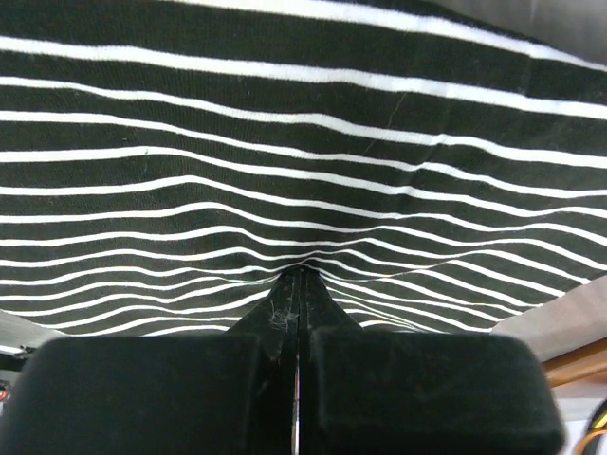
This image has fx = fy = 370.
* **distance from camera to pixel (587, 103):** 3.5in
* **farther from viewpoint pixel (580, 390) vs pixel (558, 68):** pixel (580, 390)
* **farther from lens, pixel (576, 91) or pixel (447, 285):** pixel (447, 285)
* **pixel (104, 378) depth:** 1.3in
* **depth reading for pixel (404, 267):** 5.8in
